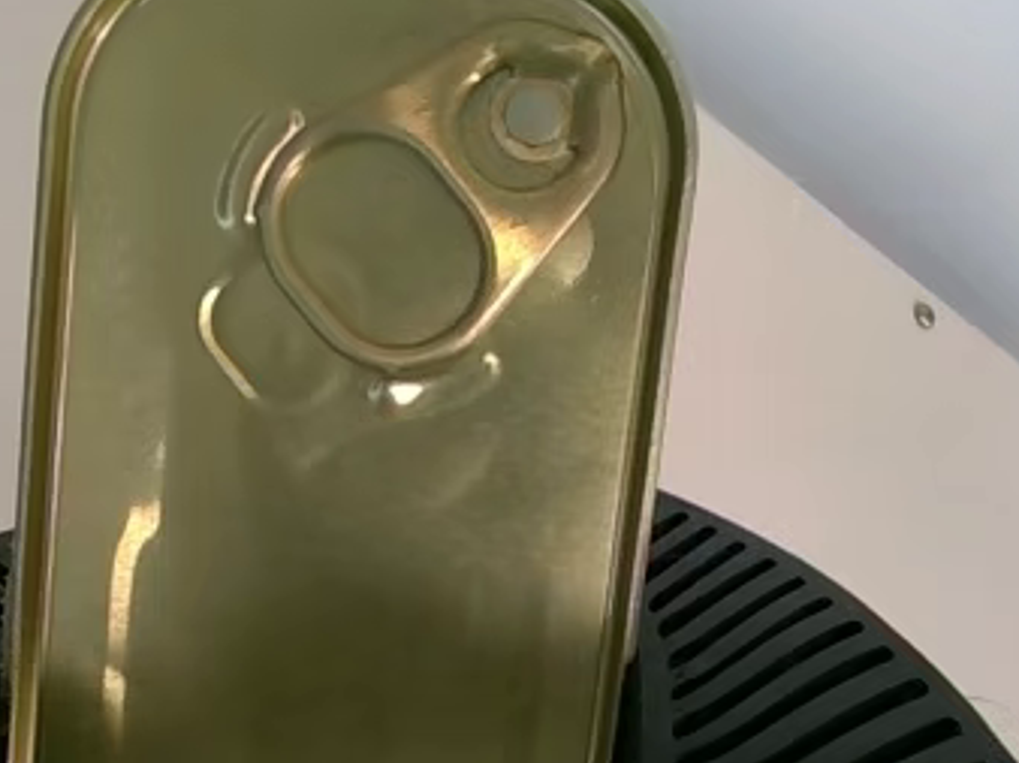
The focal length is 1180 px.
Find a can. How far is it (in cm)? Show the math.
Position in the image: (369, 170)
Edges: (24, 446), (644, 523)
Size in the image = √((644 - 24)² + (523 - 446)²) = 625 px
Real size ≈ 5.2 cm
Depth = focal length · real size / size in the image = 1180 · 5.2 / 625 = 9.8 cm
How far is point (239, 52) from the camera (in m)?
0.095
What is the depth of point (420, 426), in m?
0.097
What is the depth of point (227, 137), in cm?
9.6
